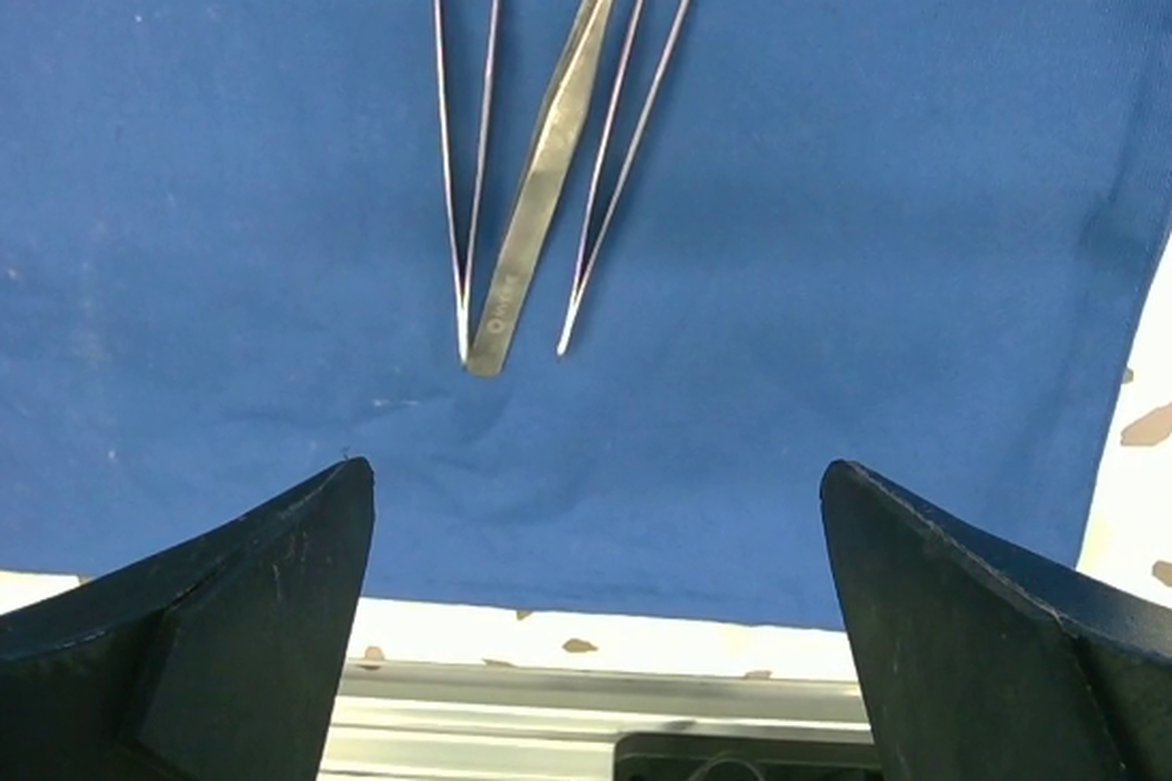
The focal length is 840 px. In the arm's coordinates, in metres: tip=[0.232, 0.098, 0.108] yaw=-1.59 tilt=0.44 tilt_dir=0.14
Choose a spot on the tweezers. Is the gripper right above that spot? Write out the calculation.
Tweezers: at (566, 105)
Going straight down, the gripper lands at: (623, 304)
Offset right in the image ≈ -0.014 m
Offset up in the image ≈ 0.054 m
Image right, in the arm's axes = (cos(yaw), sin(yaw)) = (cos(-1.59), sin(-1.59)) = (-0.019, -1.000)
Image up, in the arm's axes = (-sin(yaw), cos(yaw)) = (1.000, -0.019)
Move = offset right × image right + offset up × image up = -0.014 × (-0.019, -1.000) + 0.054 × (1.000, -0.019) = (0.054, 0.013) m
Goal = tip + move = (0.232, 0.098) + (0.054, 0.013) = (0.286, 0.111) m
Length of the move = √(0.054² + 0.013²) = 0.056 m
Lined up (within 0.02 m)? 0.056 ≥ 0.02, so no
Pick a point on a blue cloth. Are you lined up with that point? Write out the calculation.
Blue cloth: at (901, 197)
Going straight down, the gripper lands at: (623, 304)
Offset right in the image ≈ 0.070 m
Offset up in the image ≈ 0.031 m
Image right, in the arm's axes = (cos(yaw), sin(yaw)) = (cos(-1.59), sin(-1.59)) = (-0.019, -1.000)
Image up, in the arm's axes = (-sin(yaw), cos(yaw)) = (1.000, -0.019)
Move = offset right × image right + offset up × image up = 0.070 × (-0.019, -1.000) + 0.031 × (1.000, -0.019) = (0.030, -0.071) m
Goal = tip + move = (0.232, 0.098) + (0.030, -0.071) = (0.262, 0.027) m
Length of the move = √(0.030² + (-0.071)²) = 0.077 m
Lined up (within 0.02 m)? 0.077 ≥ 0.02, so no
